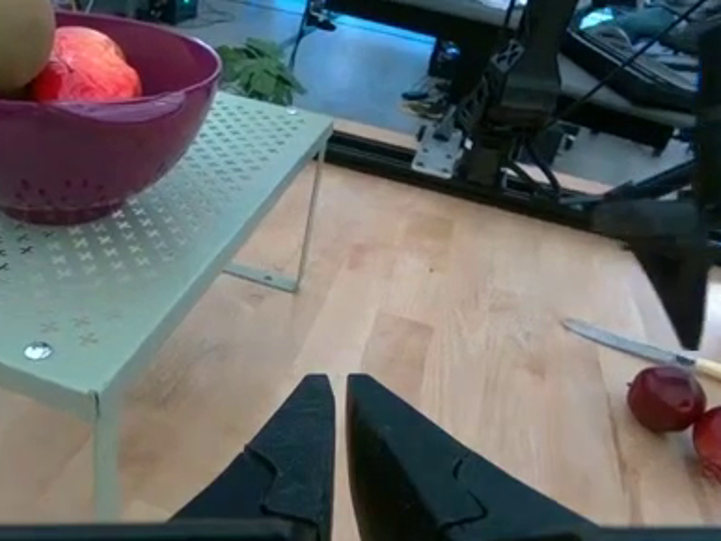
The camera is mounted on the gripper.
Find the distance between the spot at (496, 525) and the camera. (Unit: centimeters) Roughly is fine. 6 centimeters
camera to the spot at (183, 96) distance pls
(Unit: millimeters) 229 millimeters
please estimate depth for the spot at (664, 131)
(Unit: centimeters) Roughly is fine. 109 centimeters
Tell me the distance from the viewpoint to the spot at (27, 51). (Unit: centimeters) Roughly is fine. 21 centimeters
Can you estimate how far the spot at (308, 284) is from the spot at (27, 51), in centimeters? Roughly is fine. 35 centimeters
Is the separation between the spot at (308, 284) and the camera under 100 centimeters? yes
